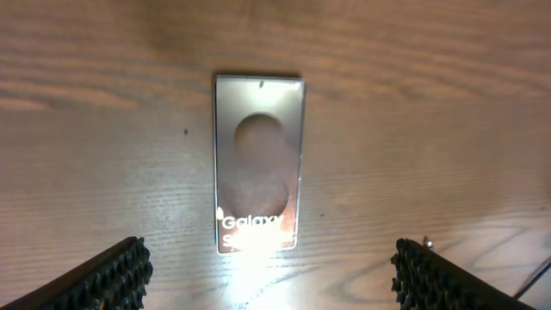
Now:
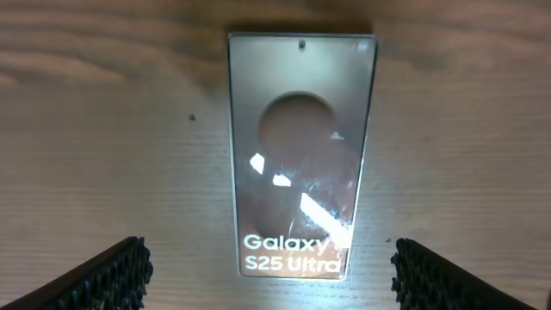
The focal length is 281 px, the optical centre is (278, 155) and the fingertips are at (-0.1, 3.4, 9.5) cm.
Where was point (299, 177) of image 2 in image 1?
[262, 170]
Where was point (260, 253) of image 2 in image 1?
[234, 231]
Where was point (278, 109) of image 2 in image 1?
[246, 124]
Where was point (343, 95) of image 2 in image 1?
[287, 114]
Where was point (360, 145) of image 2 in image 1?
[298, 147]
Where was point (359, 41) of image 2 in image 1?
[295, 82]
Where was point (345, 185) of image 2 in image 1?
[292, 174]
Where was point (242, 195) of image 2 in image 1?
[221, 187]
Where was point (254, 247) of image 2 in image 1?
[229, 227]
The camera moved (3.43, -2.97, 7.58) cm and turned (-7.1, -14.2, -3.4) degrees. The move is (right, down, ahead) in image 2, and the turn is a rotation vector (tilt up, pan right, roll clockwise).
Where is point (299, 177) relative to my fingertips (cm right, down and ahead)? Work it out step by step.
Match in image 1: (262, 170)
Lens distortion: small
With the camera's turn undone = (262, 170) rotated by (7.1, 14.2, 3.4) degrees = (333, 136)
Shift in y = 136 - 177 = -41 px
Pixels from centre = 136 - 155 = -19 px
Depth = (focal length * move down - pixels from centre * move ahead) / shift = (281 * (-2.97) - (-19) * 7.58) / (-41) = (-834.57 - (-144.02)) / (-41) = -690.55 / (-41) = 16.8 cm
Right of the camera = (x - centre x) * depth / focal length = (299 - 278) * 16.8 / 281 = 1.3 cm
Down from the camera = (y - centre y) * depth / focal length = (177 - 155) * 16.8 / 281 = 1.3 cm
From the fingertips = (right, down, depth) - fingertips = (1.3, 1.3, 16.8) - (-0.1, 3.4, 9.5) = (1.4, -2.1, 7.3) cm
Would closing now pinch that exact spot? no
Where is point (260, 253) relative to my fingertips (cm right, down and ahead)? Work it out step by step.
Match in image 1: (234, 231)
Lens distortion: small
With the camera's turn undone = (234, 231) rotated by (7.1, 14.2, 3.4) degrees = (301, 193)
Shift in y = 193 - 253 = -60 px
Pixels from centre = 193 - 155 = 38 px
Depth = (focal length * move down - pixels from centre * move ahead) / shift = (281 * (-2.97) - 38 * 7.58) / (-60) = (-834.57 - 288.04) / (-60) = -1122.61 / (-60) = 18.7 cm
Right of the camera = (x - centre x) * depth / focal length = (260 - 278) * 18.7 / 281 = -1.2 cm
Down from the camera = (y - centre y) * depth / focal length = (253 - 155) * 18.7 / 281 = 6.5 cm
From the fingertips = (right, down, depth) - fingertips = (-1.2, 6.5, 18.7) - (-0.1, 3.4, 9.5) = (-1.1, 3.1, 9.2) cm
Would closing now pinch that exact spot? no
